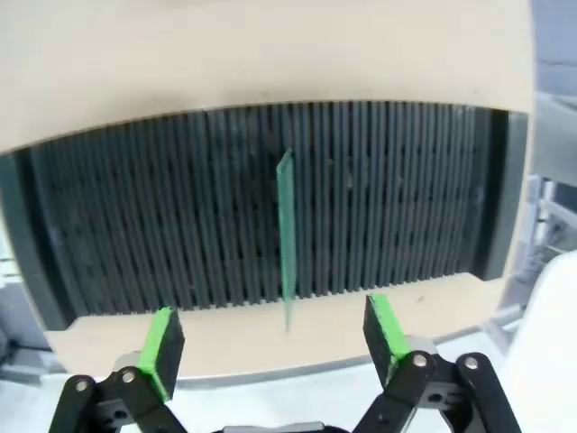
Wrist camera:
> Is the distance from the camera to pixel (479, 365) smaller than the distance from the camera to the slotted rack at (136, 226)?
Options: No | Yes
Yes
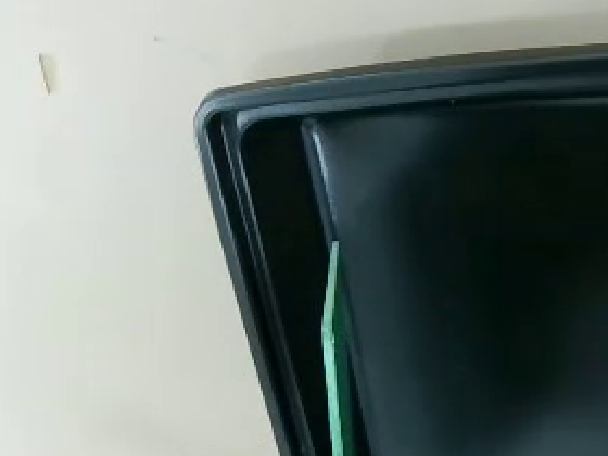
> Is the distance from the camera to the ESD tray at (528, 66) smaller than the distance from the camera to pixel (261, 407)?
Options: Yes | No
Yes
